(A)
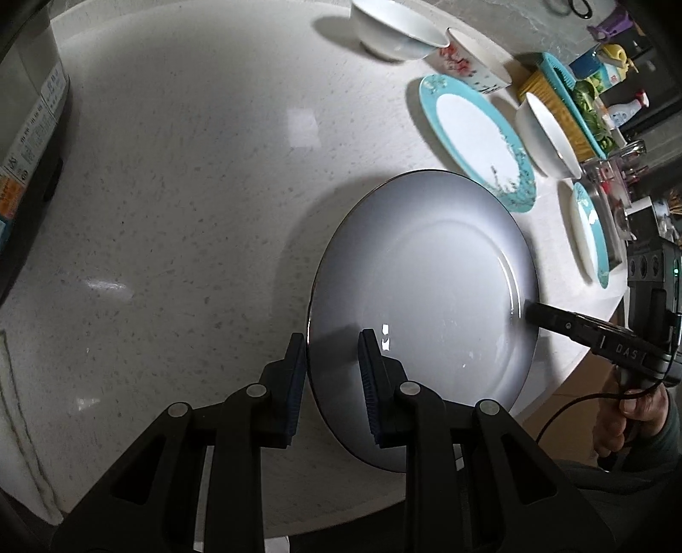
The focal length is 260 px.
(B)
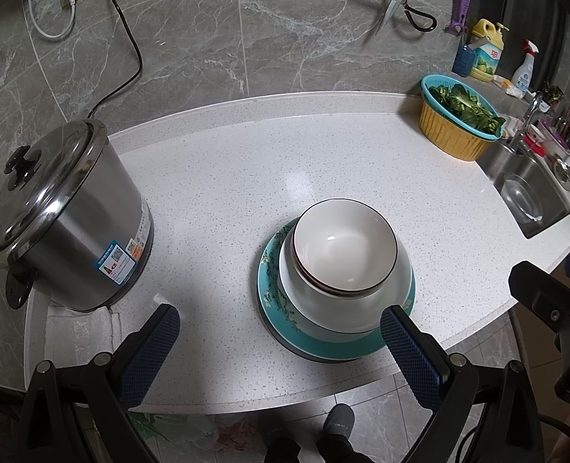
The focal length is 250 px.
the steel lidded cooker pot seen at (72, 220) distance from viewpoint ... 196 mm.
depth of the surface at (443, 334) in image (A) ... 168 mm.
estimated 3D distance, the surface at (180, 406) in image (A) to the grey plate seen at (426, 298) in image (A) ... 151 mm.
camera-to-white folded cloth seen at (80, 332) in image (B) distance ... 274 mm.
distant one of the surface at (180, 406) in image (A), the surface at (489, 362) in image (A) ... The surface at (489, 362) in image (A).
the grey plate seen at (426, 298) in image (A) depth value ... 165 mm.
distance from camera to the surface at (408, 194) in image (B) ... 427 mm.
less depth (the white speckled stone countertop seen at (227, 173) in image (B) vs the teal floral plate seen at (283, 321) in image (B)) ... The teal floral plate.
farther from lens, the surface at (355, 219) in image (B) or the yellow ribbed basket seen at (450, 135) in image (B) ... The yellow ribbed basket seen at (450, 135) in image (B).
